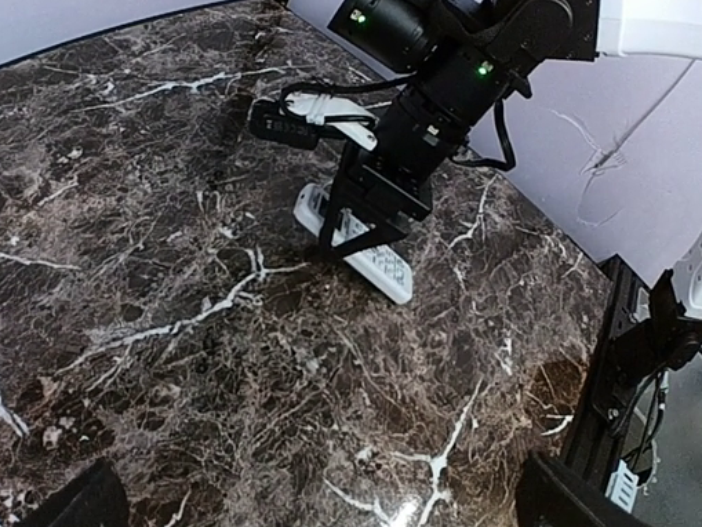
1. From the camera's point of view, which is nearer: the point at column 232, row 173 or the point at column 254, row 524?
Comparing the point at column 232, row 173 with the point at column 254, row 524, the nearer to the camera is the point at column 254, row 524.
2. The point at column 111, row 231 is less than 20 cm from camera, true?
no
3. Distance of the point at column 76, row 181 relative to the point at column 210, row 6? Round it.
The 3D distance between the point at column 210, row 6 and the point at column 76, row 181 comes to 40 cm.
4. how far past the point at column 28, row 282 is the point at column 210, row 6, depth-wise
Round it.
Measured from the camera, the point at column 210, row 6 sits behind the point at column 28, row 282 by 31 cm.
